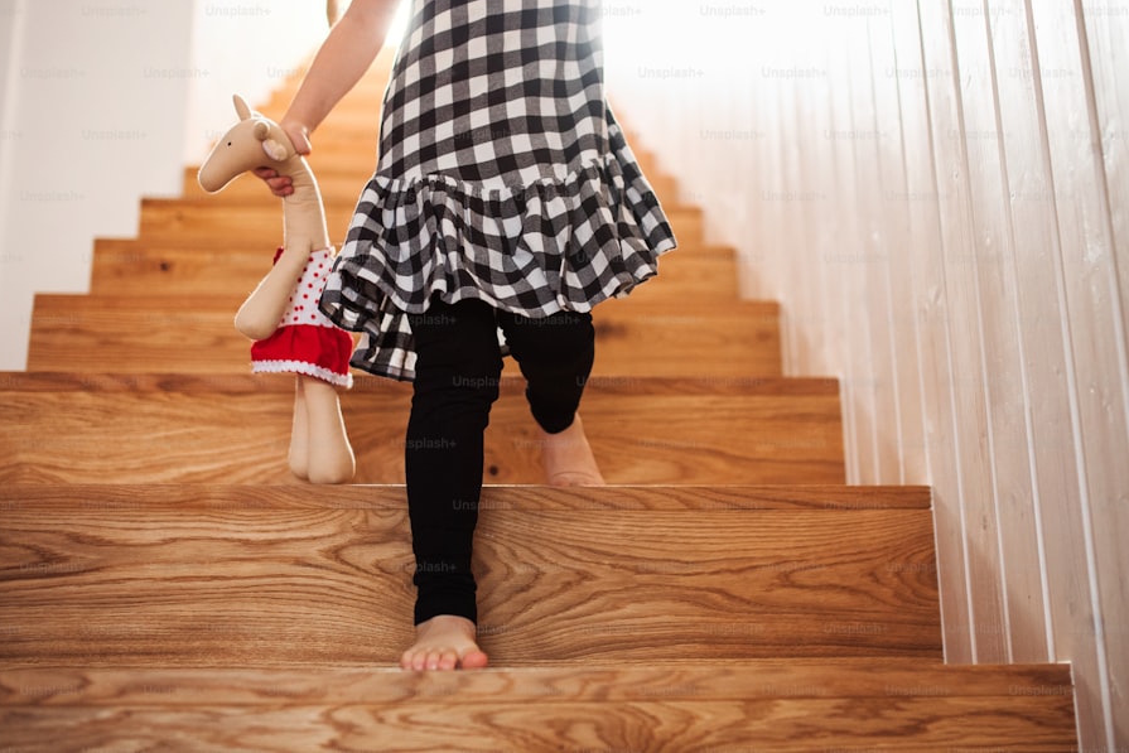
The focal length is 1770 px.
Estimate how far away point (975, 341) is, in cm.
169.4
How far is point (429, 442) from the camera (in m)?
1.612
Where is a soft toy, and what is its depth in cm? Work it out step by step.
Location: (292, 299)
Endpoints: (239, 99), (333, 481)
Apparent size = √((333 - 239)² + (481 - 99)²) = 393 px
Physical size ≈ 39.0 cm
Distance = focal length · physical size / apparent size = 1770 · 39.0 / 393 = 175.6 cm
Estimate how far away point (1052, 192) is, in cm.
156.0
